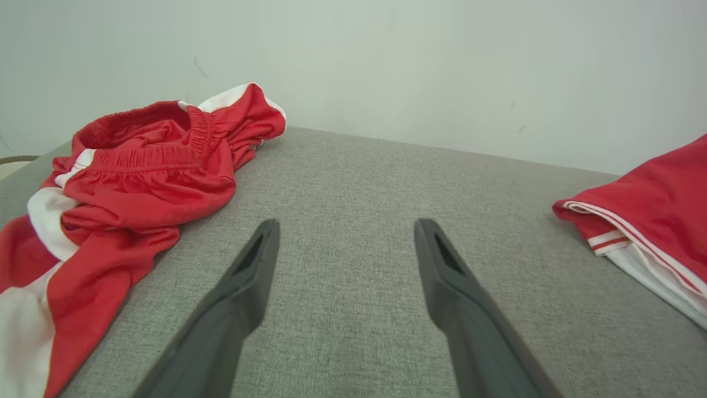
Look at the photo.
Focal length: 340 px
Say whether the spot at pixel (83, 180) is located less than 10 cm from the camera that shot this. No.
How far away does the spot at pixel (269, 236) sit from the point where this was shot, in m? 0.09
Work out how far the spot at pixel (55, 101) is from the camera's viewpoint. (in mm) 571
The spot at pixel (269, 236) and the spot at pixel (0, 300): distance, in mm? 140
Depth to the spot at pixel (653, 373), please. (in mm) 186
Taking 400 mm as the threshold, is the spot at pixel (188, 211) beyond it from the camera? No.
